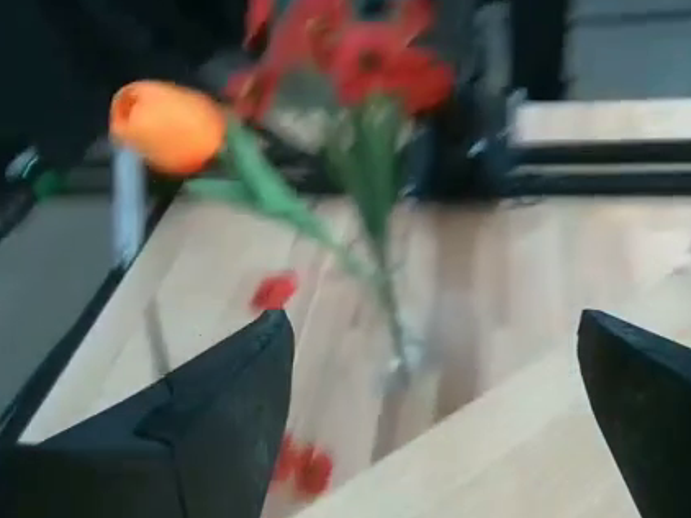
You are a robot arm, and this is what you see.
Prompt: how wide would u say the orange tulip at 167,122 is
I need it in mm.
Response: 47

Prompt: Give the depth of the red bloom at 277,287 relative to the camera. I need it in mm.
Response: 543

